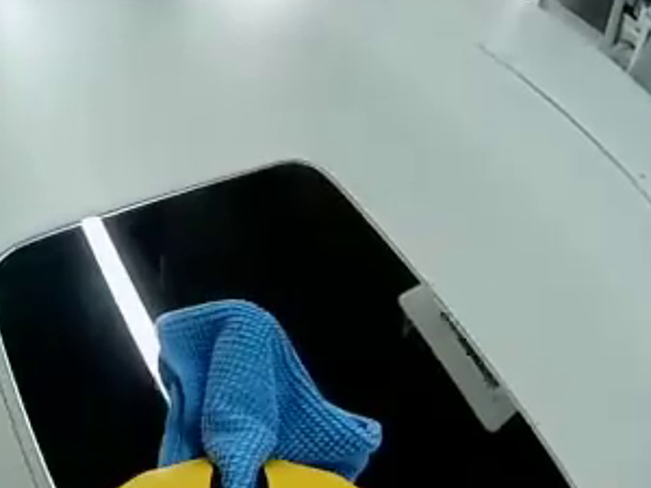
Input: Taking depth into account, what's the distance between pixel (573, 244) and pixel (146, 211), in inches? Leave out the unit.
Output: 10.0
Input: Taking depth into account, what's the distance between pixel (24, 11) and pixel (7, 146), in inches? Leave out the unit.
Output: 7.6
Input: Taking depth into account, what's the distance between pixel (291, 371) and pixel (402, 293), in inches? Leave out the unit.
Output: 3.1
